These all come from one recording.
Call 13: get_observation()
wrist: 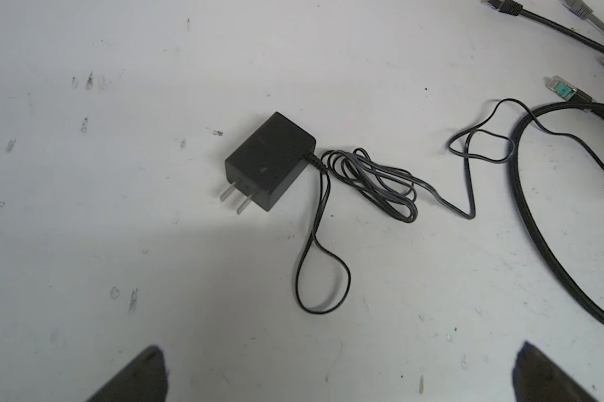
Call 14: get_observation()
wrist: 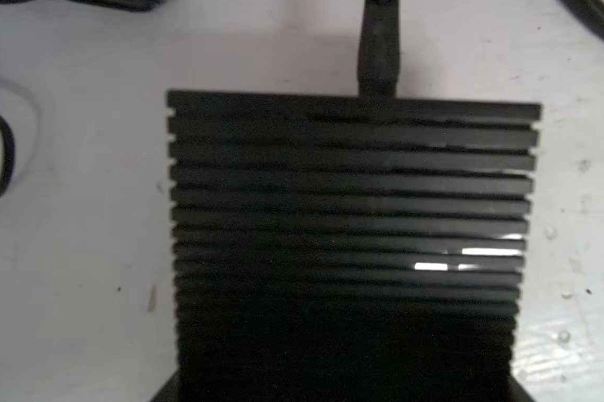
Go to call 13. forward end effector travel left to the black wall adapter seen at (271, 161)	5 inches
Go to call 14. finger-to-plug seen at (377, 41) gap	3 inches
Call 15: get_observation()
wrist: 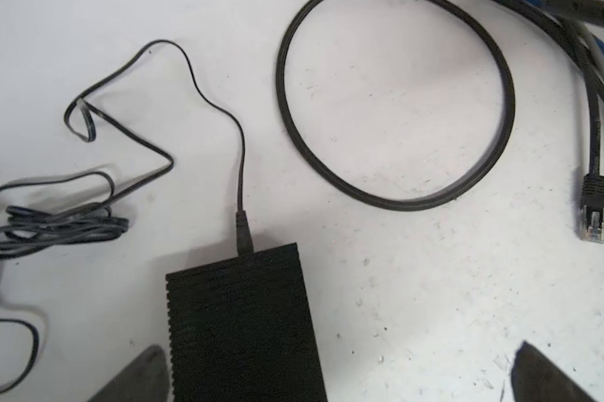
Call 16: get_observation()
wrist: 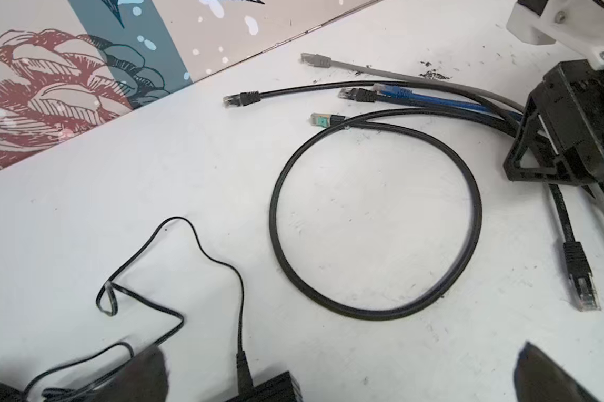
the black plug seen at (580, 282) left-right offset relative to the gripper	right by 6 inches
